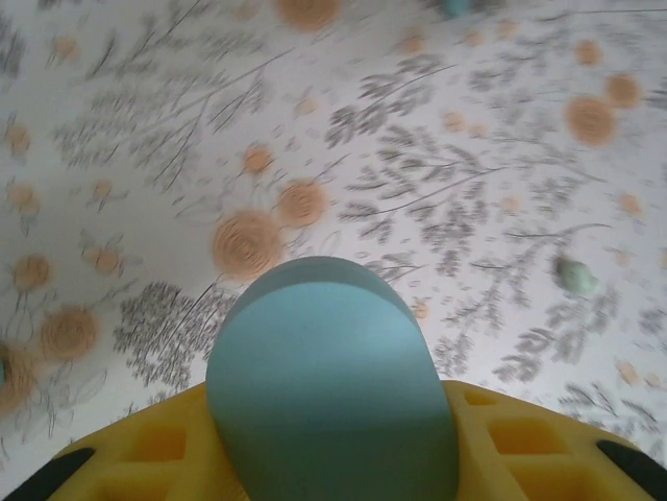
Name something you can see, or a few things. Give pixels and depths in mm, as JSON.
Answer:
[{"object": "case", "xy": [331, 381], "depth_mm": 67}]

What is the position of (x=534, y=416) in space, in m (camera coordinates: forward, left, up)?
(0.071, -0.035, -0.029)

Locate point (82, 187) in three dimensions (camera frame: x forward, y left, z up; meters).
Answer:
(0.232, 0.146, 0.037)

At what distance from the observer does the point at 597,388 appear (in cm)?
25.9

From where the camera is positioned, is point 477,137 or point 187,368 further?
point 477,137

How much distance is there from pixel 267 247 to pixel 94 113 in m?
0.131

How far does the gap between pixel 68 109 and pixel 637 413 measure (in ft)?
1.319

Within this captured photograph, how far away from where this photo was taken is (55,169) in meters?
0.231

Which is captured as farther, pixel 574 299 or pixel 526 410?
pixel 574 299

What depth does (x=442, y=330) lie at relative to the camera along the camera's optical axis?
250 mm

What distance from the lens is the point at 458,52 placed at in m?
0.286

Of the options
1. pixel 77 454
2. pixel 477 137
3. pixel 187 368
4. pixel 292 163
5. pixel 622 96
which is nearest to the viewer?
pixel 77 454

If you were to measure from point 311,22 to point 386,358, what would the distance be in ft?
0.883

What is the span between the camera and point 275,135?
255 mm

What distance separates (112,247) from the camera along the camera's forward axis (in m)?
0.229

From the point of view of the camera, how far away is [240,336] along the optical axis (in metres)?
0.066

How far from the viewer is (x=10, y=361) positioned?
0.693 feet
